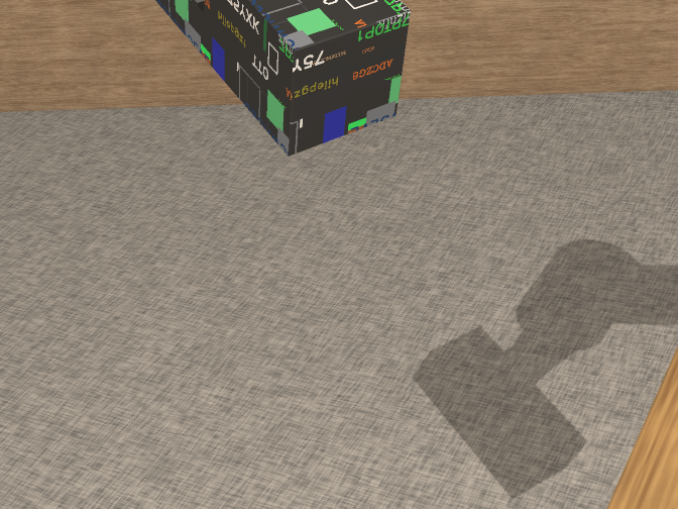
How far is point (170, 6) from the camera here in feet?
2.288

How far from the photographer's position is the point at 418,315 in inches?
88.65

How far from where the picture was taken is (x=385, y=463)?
6.353 ft

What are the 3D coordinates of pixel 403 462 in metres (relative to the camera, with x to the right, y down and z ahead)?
(0.102, 0.332, 1.933)

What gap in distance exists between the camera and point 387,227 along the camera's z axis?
8.255ft

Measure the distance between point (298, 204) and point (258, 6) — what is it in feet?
6.675

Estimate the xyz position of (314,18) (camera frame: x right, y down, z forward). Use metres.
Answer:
(-0.012, -0.116, 0.598)

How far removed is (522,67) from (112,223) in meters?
1.040

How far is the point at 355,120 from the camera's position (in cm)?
64.2

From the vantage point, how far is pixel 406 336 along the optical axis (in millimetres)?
2203

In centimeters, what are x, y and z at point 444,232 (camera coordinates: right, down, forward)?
(21.6, -4.4, 247.5)

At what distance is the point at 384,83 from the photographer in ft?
2.083

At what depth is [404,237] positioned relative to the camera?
247.7cm

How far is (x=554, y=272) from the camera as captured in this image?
7.598 ft
